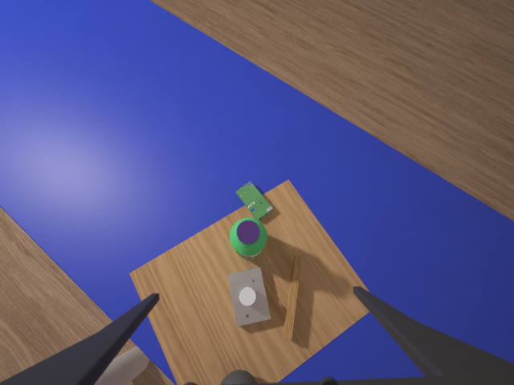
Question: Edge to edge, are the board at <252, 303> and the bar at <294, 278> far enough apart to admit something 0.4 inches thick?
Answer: Yes

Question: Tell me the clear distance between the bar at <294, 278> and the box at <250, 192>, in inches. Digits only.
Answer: 3.2

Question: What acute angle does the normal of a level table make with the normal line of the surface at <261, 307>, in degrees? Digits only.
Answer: 0

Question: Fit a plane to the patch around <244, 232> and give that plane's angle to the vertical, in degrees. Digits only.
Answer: 90

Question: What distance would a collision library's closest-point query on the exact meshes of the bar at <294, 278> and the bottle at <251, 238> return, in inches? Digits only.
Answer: 2.0

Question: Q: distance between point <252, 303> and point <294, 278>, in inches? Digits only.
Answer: 2.9

